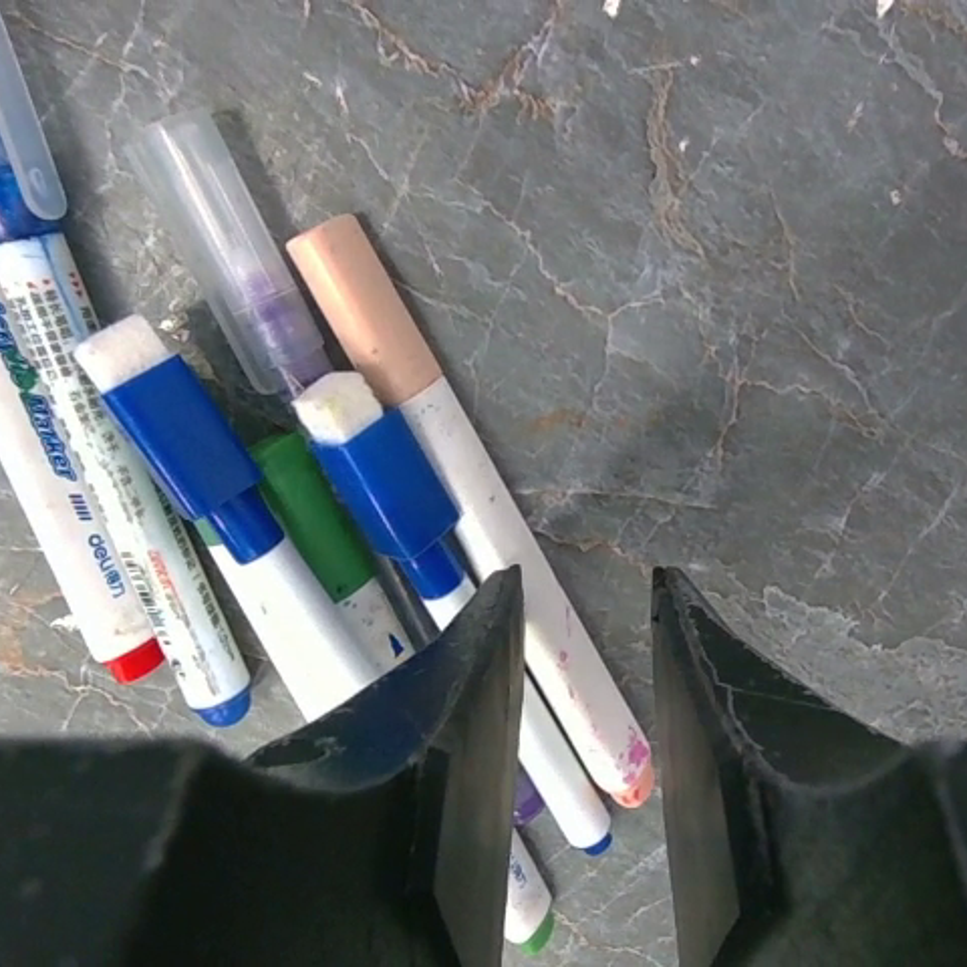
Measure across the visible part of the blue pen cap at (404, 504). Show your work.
Physical span ≈ 1.5 cm
Opposite edges: (361, 530), (439, 484)
Span in the image = sqrt((439 - 361)^2 + (530 - 484)^2) = 91 px
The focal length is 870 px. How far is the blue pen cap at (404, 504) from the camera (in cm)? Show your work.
Distance from the camera = focal length * physical span / span in the image = 870 * 1.5 / 91 = 14.3 cm
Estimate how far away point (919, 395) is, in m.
0.155
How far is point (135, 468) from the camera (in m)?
0.147
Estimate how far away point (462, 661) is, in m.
0.100
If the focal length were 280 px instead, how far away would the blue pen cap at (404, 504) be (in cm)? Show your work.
Distance from the camera = focal length * physical span / span in the image = 280 * 1.5 / 91 = 4.6 cm
